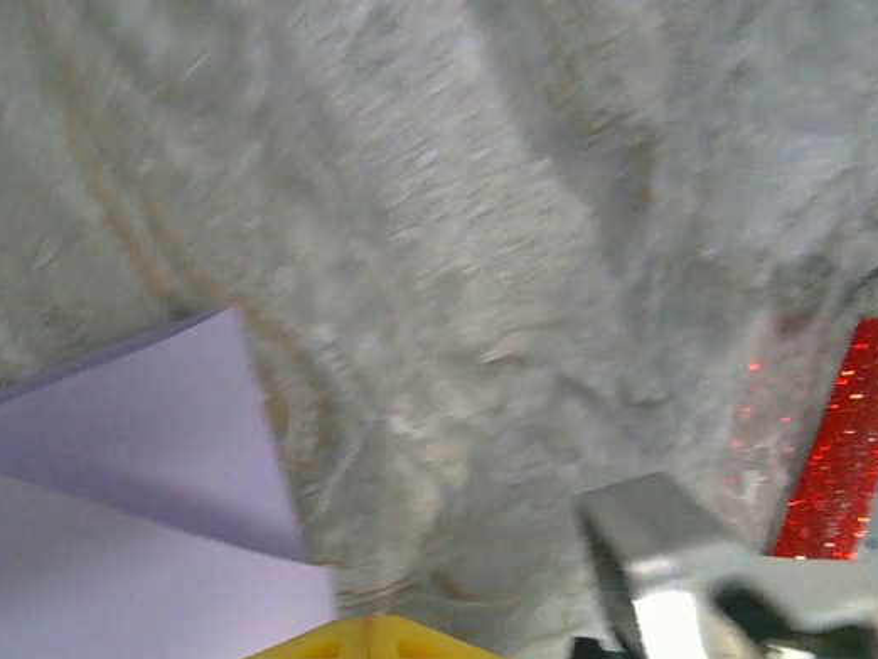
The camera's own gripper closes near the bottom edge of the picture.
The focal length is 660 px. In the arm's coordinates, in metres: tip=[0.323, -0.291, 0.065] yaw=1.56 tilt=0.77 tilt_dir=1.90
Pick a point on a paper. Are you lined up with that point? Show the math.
Paper: at (73, 607)
Where the gripper would land if it went straight down: (187, 542)
Gap right in the image ≈ -0.023 m
Gap up in the image ≈ -0.006 m
Image right, in the arm's axes = (cos(yaw), sin(yaw)) = (cos(1.56), sin(1.56)) = (0.011, 1.000)
Image up, in the arm's axes = (-sin(yaw), cos(yaw)) = (-1.000, 0.011)
Move = gap right × image right + gap up × image up = -0.023 × (0.011, 1.000) + (-0.006) × (-1.000, 0.011) = (0.006, -0.023) m
New position = tip + move = (0.323, -0.291) + (0.006, -0.023) = (0.329, -0.314) m
Length of the move = √(0.006² + (-0.023)²) = 0.024 m
Lined up (within 0.02 m)? 0.024 ≥ 0.02, so no
